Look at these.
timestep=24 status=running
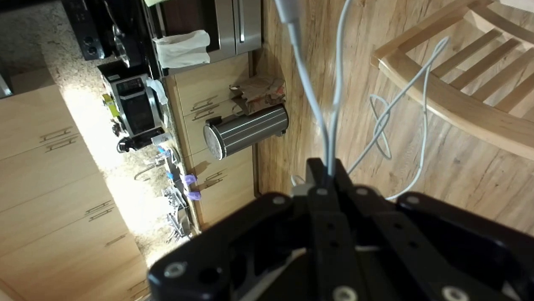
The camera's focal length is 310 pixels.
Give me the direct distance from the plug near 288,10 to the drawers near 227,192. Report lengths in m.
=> About 3.23 m.
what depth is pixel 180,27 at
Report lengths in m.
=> About 1.96 m.
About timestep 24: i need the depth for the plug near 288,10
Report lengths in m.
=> About 0.14 m.
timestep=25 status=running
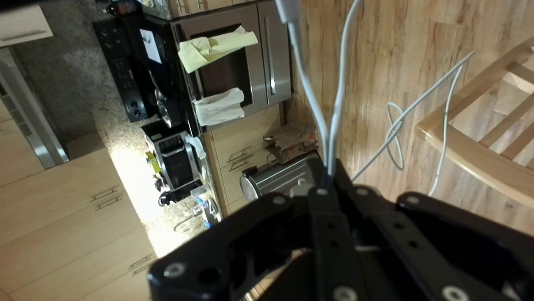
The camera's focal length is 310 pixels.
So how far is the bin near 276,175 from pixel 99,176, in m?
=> About 1.30 m.
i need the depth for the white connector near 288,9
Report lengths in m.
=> About 0.14 m.
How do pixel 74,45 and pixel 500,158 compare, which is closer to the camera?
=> Pixel 500,158.
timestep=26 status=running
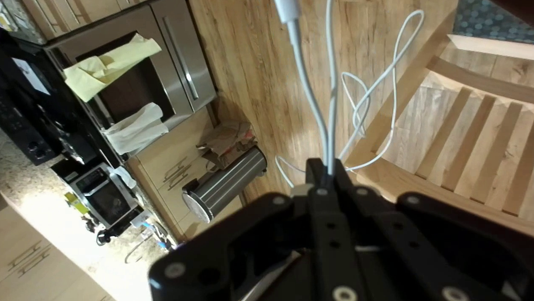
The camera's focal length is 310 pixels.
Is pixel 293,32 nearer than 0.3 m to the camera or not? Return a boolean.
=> True
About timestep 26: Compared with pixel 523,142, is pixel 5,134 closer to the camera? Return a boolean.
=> False
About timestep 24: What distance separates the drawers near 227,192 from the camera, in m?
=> About 3.31 m.
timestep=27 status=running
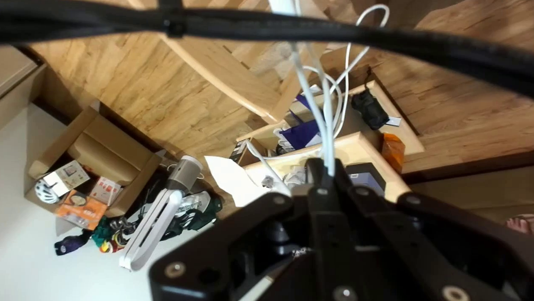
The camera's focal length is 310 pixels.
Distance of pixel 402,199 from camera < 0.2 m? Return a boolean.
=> True
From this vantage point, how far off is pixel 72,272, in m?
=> About 2.66 m.
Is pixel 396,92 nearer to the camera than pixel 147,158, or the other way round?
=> Pixel 396,92.
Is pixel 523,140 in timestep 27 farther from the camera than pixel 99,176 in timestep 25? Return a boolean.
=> False
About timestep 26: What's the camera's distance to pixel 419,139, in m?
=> About 1.51 m.
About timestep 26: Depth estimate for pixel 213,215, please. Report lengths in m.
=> About 2.27 m.
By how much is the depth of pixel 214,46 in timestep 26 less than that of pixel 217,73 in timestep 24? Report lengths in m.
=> 0.34 m.
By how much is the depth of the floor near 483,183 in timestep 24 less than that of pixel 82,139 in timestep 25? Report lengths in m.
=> 0.82 m.
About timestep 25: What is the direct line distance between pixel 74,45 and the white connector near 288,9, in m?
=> About 2.40 m.
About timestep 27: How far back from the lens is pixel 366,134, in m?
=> About 1.50 m.
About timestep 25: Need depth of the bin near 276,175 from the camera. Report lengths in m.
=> About 2.44 m.
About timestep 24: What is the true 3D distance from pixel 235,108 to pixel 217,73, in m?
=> About 0.31 m.
